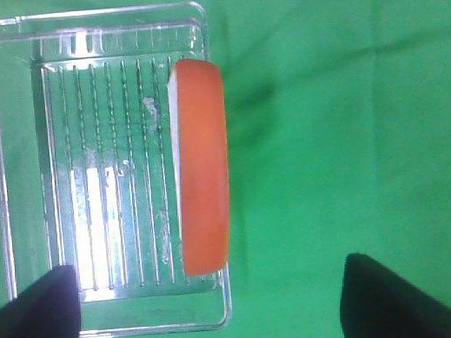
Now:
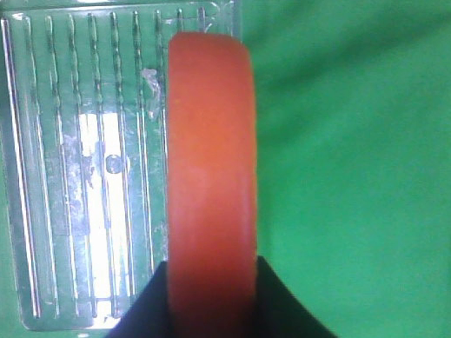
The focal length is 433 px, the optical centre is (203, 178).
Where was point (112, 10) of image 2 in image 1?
[121, 60]
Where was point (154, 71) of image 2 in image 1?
[152, 99]
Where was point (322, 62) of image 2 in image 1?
[272, 88]
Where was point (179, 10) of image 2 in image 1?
[168, 57]
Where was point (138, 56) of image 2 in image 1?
[140, 89]
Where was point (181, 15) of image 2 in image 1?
[169, 60]
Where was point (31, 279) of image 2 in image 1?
[61, 260]
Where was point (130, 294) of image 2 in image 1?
[138, 270]
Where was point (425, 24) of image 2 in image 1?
[341, 59]
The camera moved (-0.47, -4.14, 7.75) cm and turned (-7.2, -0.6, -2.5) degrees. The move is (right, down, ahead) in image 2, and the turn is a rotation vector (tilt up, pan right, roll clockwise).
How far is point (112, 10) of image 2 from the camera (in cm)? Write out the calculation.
Match in image 1: (121, 60)
Lens distortion: small
With the camera's turn undone = (121, 60) rotated by (7.2, 0.6, 2.5) degrees = (129, -4)
Parallax in x = 129 - 112 = 17 px
Pixels from centre = 129 - 203 = -74 px
Depth = (focal length * move right - pixels from centre * move ahead) / parallax = (433 * (-0.47) - (-74) * 7.75) / 17 = (-203.51 - (-573.5)) / 17 = 369.99 / 17 = 21.8 cm
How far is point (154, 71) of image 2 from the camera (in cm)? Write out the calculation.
Match in image 1: (152, 99)
Lens distortion: small
With the camera's turn undone = (152, 99) rotated by (7.2, 0.6, 2.5) degrees = (160, 39)
Parallax in y = 39 - 71 = -32 px
Pixels from centre = 39 - 178 = -139 px
Depth = (focal length * move down - pixels from centre * move ahead) / parallax = (433 * (-4.14) - (-139) * 7.75) / (-32) = (-1792.62 - (-1077.25)) / (-32) = -715.37 / (-32) = 22.4 cm
